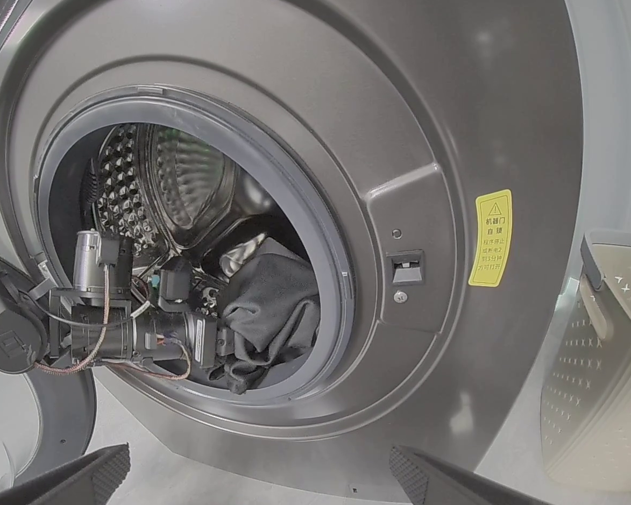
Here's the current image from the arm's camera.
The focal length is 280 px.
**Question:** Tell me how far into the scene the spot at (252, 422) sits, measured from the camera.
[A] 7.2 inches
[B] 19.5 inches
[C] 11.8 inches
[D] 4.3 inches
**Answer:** [C] 11.8 inches

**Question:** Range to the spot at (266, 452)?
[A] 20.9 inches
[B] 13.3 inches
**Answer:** [B] 13.3 inches

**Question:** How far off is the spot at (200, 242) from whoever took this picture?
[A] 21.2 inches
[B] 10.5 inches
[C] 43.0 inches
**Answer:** [A] 21.2 inches

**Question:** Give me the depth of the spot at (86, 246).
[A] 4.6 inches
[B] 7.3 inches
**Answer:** [B] 7.3 inches

